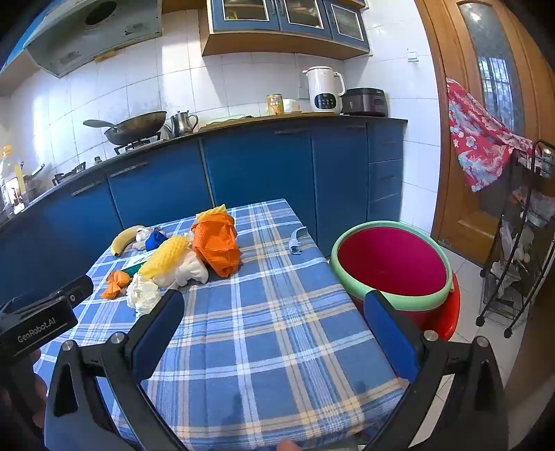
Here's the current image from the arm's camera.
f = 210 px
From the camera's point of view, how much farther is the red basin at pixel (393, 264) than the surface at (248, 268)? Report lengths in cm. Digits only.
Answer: 11.4
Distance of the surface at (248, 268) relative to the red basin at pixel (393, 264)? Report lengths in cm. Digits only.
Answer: 34.7
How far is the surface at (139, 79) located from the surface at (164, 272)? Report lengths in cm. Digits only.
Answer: 124.2
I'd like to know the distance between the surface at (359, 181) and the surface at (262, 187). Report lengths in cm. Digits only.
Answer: 57.4
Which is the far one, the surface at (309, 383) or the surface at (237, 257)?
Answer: surface at (237, 257)
